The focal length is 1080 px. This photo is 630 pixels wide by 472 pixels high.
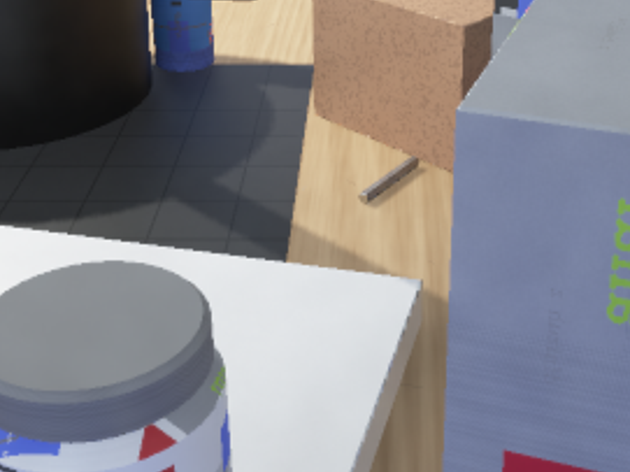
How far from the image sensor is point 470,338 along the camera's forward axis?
235 mm

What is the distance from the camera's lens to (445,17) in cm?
59.2

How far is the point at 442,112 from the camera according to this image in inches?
24.25

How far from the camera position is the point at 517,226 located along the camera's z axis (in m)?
0.217

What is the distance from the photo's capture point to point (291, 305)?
1.547 ft

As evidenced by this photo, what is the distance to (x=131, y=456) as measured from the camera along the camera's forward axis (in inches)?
10.35
